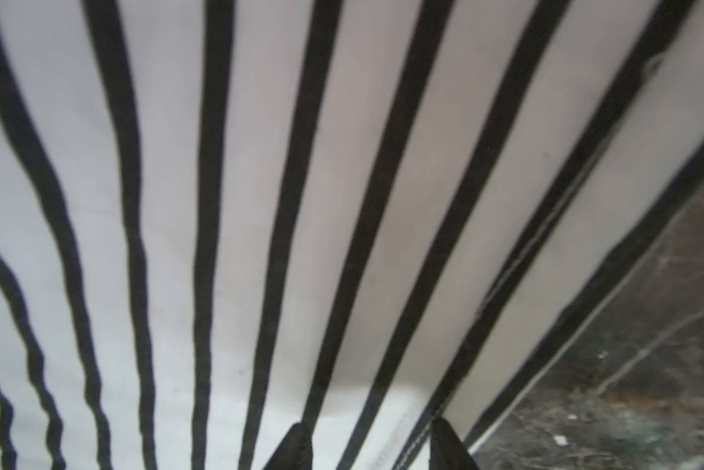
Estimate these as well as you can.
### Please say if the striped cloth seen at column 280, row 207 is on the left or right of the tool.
I'd say left.

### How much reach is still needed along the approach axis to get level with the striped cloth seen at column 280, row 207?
The striped cloth seen at column 280, row 207: 0.9 centimetres.

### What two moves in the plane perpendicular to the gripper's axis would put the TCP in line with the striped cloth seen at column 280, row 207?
Go 2.2 centimetres left and 6.6 centimetres up.

